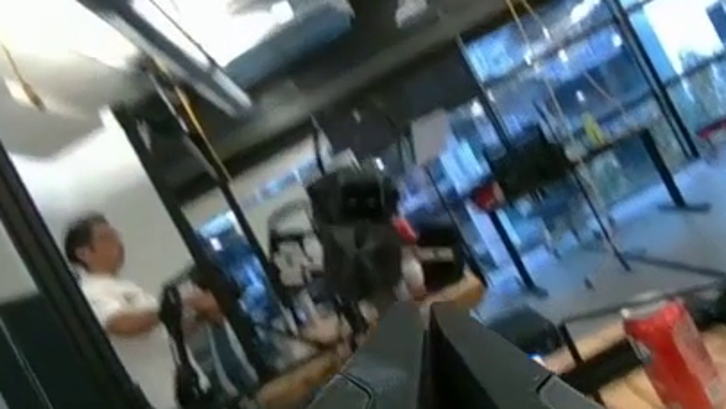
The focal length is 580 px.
**Question:** How far from the camera would you say the surface at (x=187, y=27) is in centimetres? Number only.
**Answer:** 297

**Question:** Please report the distance between the lens and the surface at (x=526, y=153). Answer in centimetres. Number only.
**Answer:** 388

**Question:** Along the camera's optical axis, how much farther is the surface at (x=67, y=99) than the surface at (x=696, y=357) in centimetres? Number only.
**Answer:** 228

**Question:** How far would I have to move to get from the surface at (x=696, y=357) to the surface at (x=312, y=0) in a straight line in centimetres? Number only.
**Answer:** 324

**Question:** Verify: the surface at (x=312, y=0) has smaller depth from the camera than the surface at (x=700, y=147). Return a boolean.
**Answer:** True

**Question:** what is distance between the surface at (x=700, y=147) and the surface at (x=441, y=92)
Answer in centimetres. Number only.
**Answer:** 185

**Question:** What's the depth to the surface at (x=441, y=92) in centimetres? Number only.
**Answer:** 379

**Question:** The surface at (x=526, y=153) from the surface at (x=67, y=99), distance in centimetres? Number only.
**Answer:** 269

